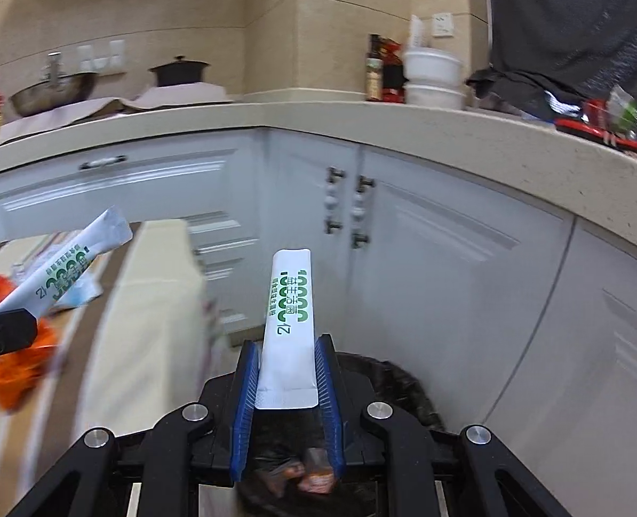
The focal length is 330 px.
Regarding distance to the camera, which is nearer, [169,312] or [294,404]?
[294,404]

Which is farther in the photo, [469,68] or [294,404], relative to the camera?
[469,68]

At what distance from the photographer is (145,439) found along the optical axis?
6.5cm

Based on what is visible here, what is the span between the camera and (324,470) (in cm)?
36.9

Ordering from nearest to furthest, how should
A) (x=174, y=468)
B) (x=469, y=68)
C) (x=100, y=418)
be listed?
(x=174, y=468) → (x=100, y=418) → (x=469, y=68)

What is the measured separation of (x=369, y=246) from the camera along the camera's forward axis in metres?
0.526

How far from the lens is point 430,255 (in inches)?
16.19

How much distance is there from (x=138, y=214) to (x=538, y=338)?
825mm

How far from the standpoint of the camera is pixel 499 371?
0.328 meters

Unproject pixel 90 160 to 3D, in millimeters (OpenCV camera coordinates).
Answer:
(-521, -237, 603)

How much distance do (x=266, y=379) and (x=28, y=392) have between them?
203 mm

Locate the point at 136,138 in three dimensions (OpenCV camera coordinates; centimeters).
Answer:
(-41.2, -28.3, 63.7)

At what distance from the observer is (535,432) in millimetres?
275

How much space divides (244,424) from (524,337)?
33.1cm

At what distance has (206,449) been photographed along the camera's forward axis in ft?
0.212

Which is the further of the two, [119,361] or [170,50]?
[170,50]

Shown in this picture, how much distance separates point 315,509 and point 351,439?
352 mm

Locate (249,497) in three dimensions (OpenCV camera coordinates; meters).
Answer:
(-0.064, 0.243, 0.264)

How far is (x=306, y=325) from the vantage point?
0.133 meters

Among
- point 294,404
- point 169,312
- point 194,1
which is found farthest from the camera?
point 194,1

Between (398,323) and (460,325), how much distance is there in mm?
127

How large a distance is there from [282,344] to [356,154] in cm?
43.2

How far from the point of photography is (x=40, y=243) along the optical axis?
1.264ft
